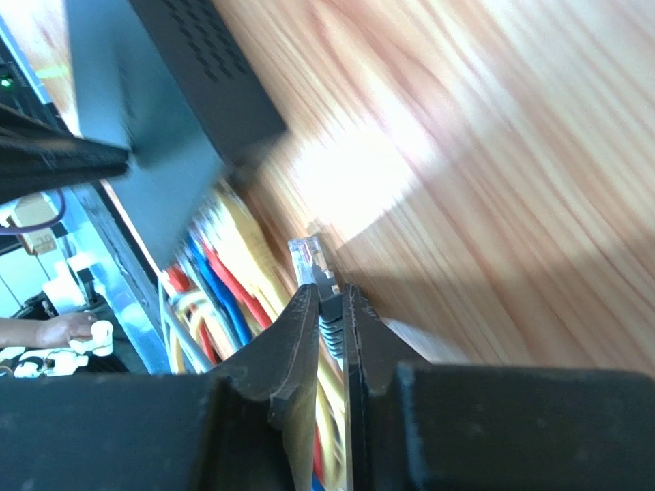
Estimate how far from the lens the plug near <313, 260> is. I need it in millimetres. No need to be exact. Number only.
147
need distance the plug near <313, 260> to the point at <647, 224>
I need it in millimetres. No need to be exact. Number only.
96
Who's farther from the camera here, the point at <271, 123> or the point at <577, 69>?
point at <271, 123>
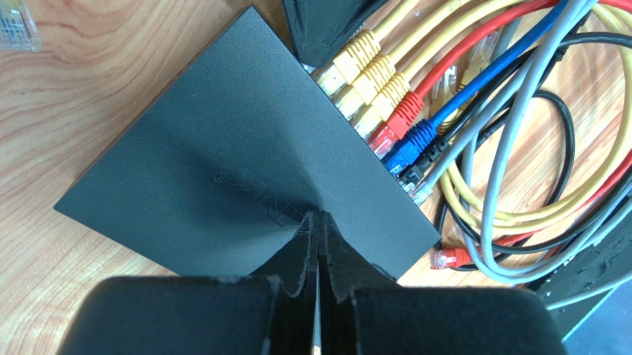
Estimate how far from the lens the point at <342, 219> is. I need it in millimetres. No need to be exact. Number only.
159
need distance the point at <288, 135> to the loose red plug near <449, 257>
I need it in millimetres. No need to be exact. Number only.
154
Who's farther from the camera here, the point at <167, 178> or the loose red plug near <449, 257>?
loose red plug near <449, 257>
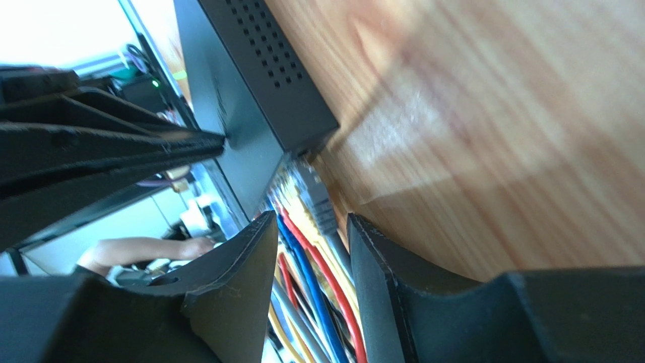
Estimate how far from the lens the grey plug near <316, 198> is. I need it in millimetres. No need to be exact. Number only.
147
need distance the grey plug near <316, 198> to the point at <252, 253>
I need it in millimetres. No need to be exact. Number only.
54
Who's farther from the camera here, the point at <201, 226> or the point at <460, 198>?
point at <201, 226>
